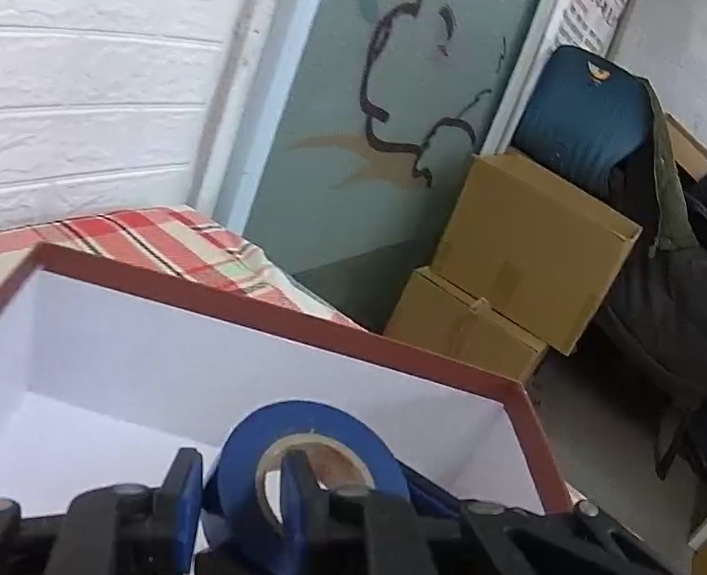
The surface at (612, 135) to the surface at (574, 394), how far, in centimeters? 75.3 cm.
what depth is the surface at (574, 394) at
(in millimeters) 1683 mm.
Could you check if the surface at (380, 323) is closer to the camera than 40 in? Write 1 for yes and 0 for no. 0
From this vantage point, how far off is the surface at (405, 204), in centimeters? 121.5 cm.
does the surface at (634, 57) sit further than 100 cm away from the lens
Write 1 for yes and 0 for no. 1
